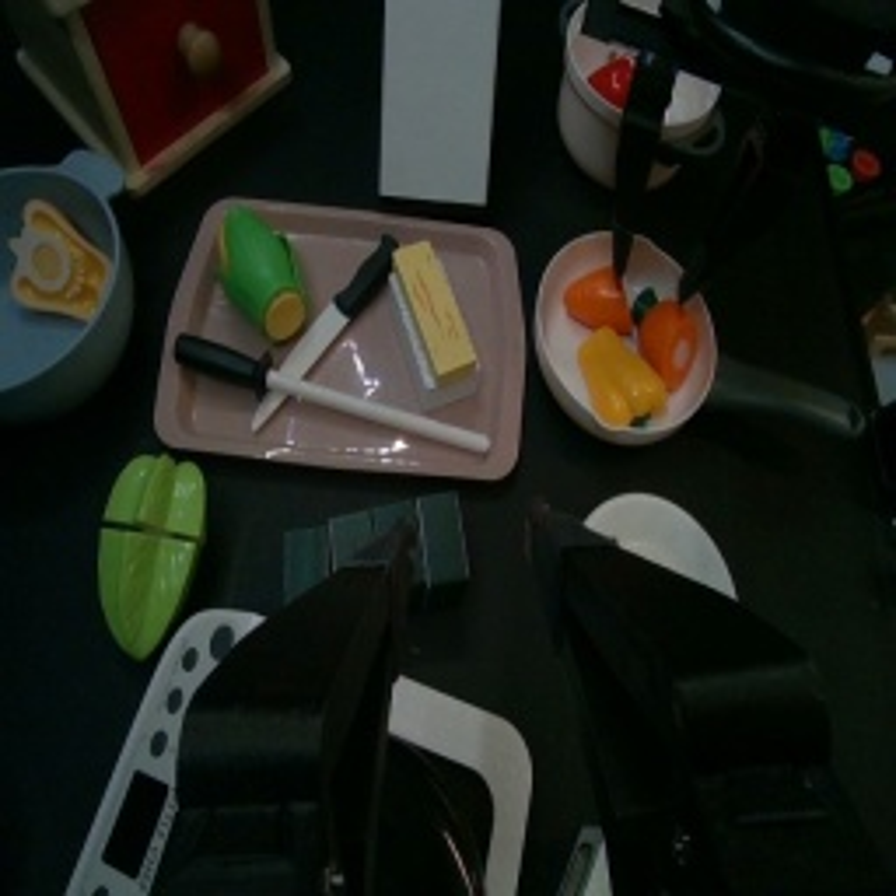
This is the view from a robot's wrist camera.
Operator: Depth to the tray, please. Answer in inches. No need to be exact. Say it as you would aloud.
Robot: Thirteen inches.
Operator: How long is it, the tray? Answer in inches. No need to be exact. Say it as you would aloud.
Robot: Eight inches.
